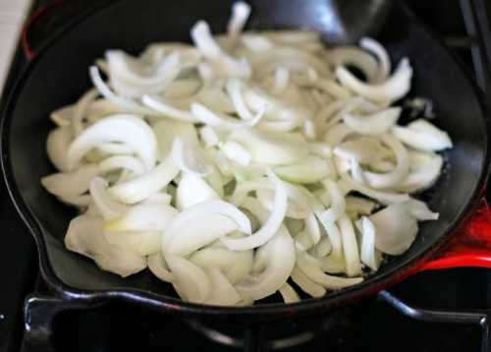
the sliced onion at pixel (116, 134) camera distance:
25.8 in
